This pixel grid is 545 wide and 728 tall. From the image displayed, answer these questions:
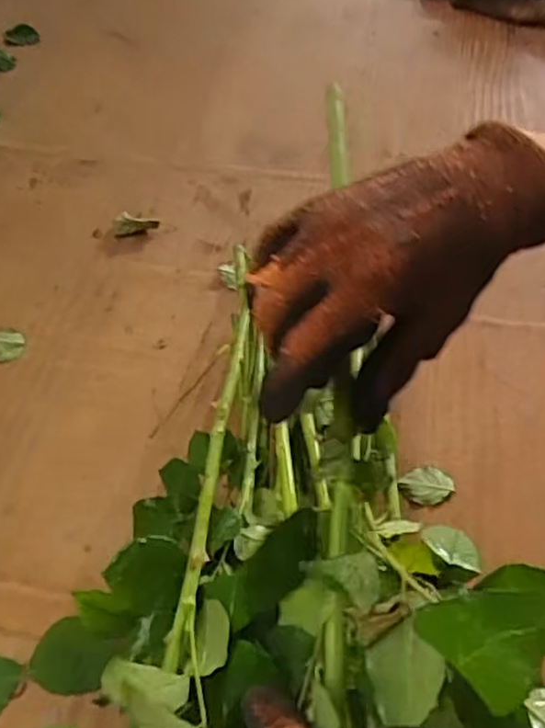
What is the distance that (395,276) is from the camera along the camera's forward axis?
0.889 feet

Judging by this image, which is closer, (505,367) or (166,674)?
(166,674)

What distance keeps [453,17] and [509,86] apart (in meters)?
0.170

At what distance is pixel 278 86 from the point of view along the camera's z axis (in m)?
0.786

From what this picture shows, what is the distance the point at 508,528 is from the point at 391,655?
9.39 inches

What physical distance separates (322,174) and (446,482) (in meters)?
0.348

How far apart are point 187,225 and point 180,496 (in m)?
0.319

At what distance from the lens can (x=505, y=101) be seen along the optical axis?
2.423 feet

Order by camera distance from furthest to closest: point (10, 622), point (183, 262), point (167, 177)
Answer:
point (167, 177) > point (183, 262) > point (10, 622)

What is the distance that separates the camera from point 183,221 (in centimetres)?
68.9

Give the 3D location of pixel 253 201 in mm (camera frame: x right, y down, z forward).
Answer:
(-20, -166, 699)

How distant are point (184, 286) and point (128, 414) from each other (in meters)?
0.139

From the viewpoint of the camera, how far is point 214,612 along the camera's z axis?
1.166 ft

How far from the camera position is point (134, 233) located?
67.6 centimetres

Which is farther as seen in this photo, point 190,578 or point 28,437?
point 28,437

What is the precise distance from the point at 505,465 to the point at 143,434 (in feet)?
0.914

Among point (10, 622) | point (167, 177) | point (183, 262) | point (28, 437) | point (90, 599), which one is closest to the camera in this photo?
point (90, 599)

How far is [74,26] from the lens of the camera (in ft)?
3.084

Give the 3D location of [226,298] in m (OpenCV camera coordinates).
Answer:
(-0.042, -0.060, 0.628)

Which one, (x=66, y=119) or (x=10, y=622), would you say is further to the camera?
(x=66, y=119)

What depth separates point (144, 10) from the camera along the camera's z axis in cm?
98.9

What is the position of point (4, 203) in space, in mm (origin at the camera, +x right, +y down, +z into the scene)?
(-284, -170, 728)

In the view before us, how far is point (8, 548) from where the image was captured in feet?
1.646
